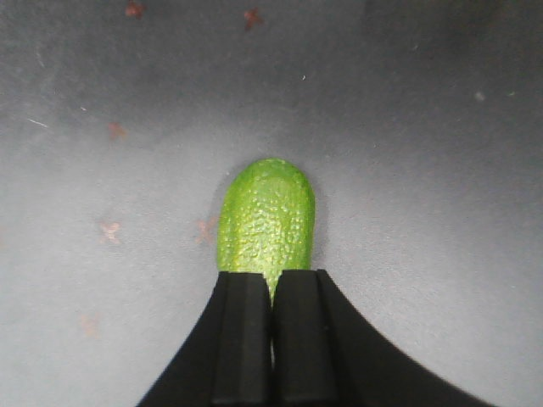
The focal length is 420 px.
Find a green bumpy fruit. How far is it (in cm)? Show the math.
Location: (266, 220)
Endpoints: (218, 222), (312, 231)
Apparent span = √((312 − 218)² + (231 − 222)²) = 94 px
Actual span ≈ 4.5 cm
Distance = focal length × actual span ÷ apparent span = 420 × 4.5 ÷ 94 = 20.1 cm
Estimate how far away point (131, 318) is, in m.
0.221
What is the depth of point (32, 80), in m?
0.239
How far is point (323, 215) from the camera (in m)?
0.231
